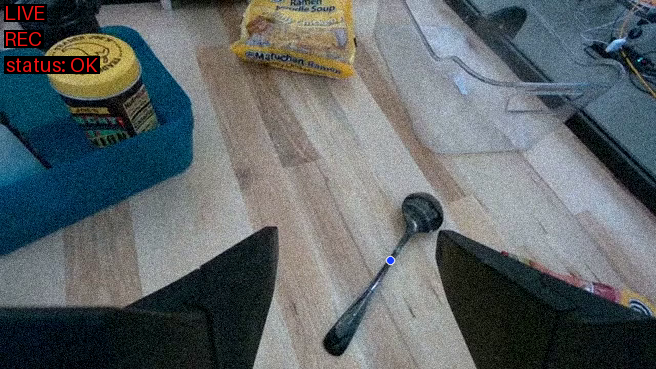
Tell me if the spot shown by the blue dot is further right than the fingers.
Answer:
yes
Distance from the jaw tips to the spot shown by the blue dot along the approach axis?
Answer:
about 13.9 cm
